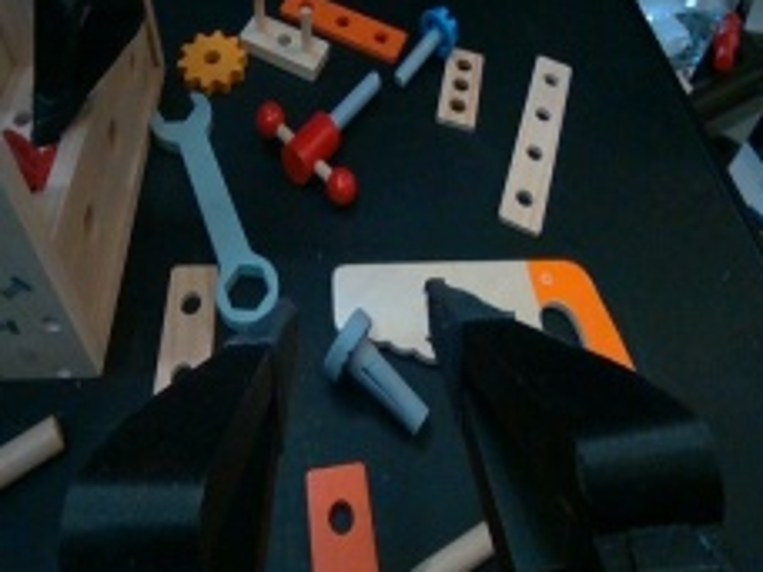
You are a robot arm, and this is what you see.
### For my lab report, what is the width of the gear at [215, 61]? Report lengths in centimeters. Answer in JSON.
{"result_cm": 4.6}

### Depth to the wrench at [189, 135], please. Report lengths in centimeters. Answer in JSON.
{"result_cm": 34.3}

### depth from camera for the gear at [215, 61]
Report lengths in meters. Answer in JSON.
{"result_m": 0.383}

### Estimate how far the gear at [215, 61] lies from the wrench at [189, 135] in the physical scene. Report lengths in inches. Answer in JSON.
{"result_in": 2.4}

